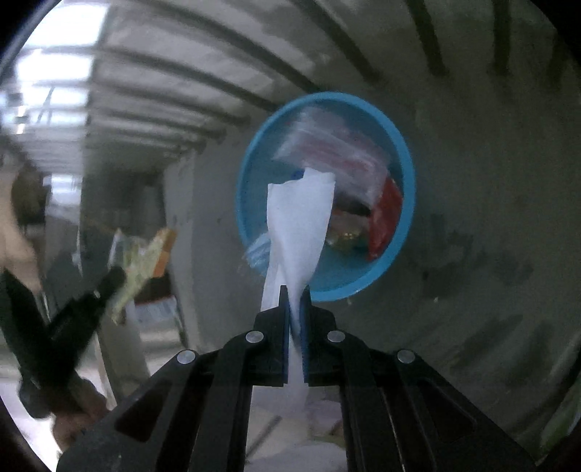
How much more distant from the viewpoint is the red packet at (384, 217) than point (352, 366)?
178 millimeters

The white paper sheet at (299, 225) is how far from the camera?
134 millimeters

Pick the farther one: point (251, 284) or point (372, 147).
point (251, 284)

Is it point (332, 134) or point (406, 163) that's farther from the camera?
point (332, 134)

